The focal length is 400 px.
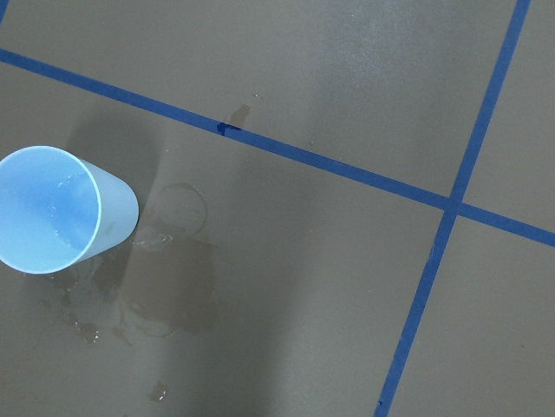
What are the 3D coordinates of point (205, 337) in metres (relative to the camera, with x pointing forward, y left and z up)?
(0.315, 0.056, -0.103)

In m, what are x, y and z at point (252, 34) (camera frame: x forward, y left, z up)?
(0.316, 0.020, 0.136)

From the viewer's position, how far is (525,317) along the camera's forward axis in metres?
0.30

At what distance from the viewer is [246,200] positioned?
0.32m

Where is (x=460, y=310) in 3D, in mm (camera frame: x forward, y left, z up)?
(305, -140, -79)

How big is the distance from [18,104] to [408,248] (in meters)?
0.33

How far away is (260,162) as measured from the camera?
31.4 cm

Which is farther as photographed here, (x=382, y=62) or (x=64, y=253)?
(x=382, y=62)

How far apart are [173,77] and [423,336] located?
281mm

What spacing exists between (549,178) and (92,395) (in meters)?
0.39

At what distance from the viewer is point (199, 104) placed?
0.32 metres

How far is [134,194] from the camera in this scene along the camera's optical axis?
320 mm

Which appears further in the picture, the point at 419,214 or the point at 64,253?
the point at 419,214

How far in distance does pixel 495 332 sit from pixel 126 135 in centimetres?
32.5

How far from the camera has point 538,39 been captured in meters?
0.30

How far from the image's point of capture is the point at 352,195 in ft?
1.02

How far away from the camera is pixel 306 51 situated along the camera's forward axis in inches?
12.33

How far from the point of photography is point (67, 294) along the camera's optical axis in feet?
1.06

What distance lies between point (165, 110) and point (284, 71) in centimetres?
9.9

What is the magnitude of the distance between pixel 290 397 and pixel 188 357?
0.09 m
